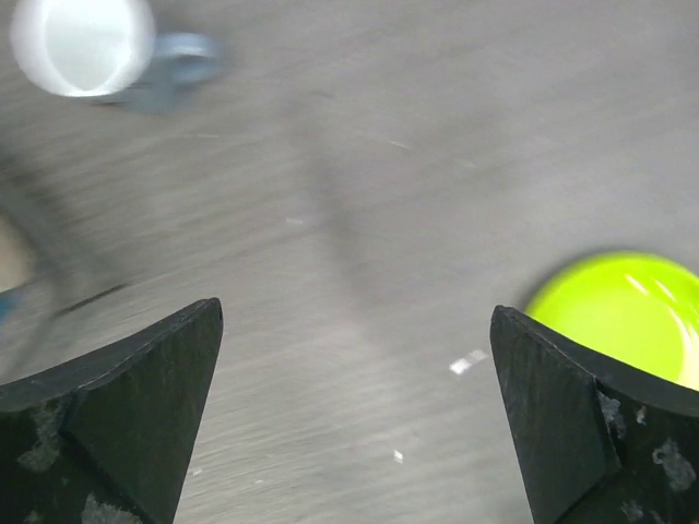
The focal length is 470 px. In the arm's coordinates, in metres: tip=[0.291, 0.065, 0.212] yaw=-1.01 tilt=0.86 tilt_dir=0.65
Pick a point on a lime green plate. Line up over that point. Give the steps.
Lime green plate: at (624, 302)
Where the gripper would land: (384, 279)
Error right in the image ≈ 0.170 m
Error up in the image ≈ -0.015 m
Image right, in the arm's axes = (cos(yaw), sin(yaw)) = (cos(-1.01), sin(-1.01)) = (0.532, -0.847)
Image up, in the arm's axes = (-sin(yaw), cos(yaw)) = (0.847, 0.532)
Move = error right × image right + error up × image up = 0.170 × (0.532, -0.847) + (-0.015) × (0.847, 0.532) = (0.078, -0.152) m
Goal = tip + move = (0.291, 0.065) + (0.078, -0.152) = (0.369, -0.087) m
Distance to move = √(0.078² + (-0.152)²) = 0.171 m
Lined up before moving (within 0.02 m)? 0.171 ≥ 0.02, so no
